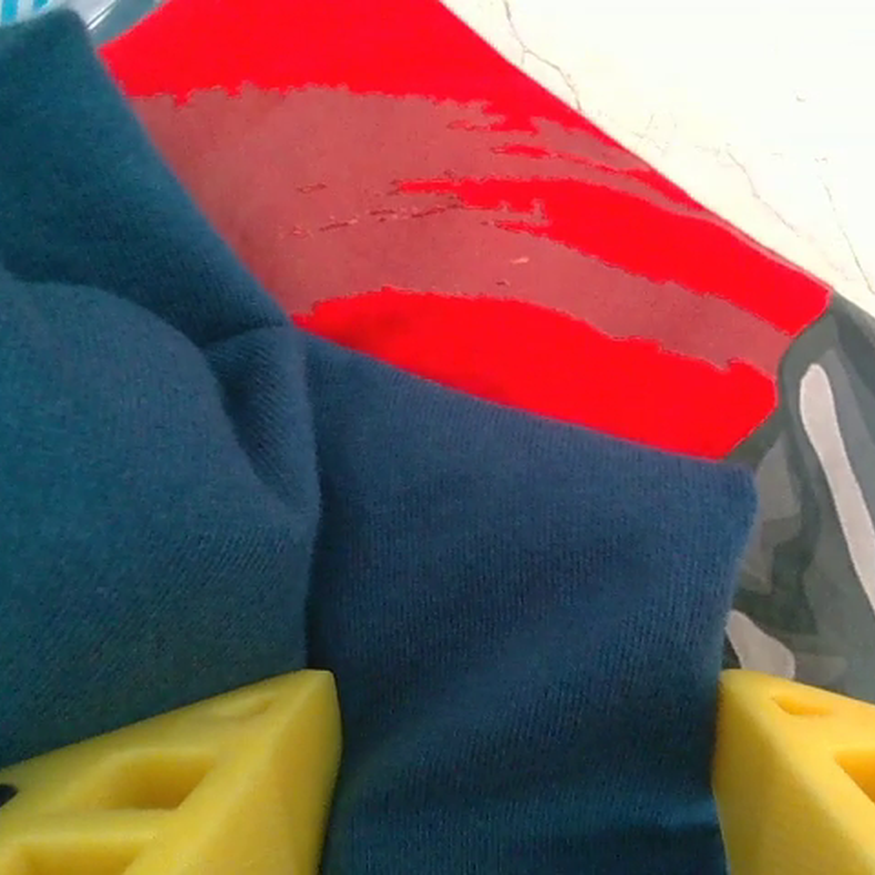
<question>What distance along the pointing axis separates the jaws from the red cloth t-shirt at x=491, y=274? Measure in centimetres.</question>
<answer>4.0</answer>
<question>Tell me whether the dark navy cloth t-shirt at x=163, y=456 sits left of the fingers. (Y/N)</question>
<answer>Y</answer>
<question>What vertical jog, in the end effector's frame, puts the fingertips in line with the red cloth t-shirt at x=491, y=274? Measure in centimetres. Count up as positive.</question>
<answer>4.7</answer>
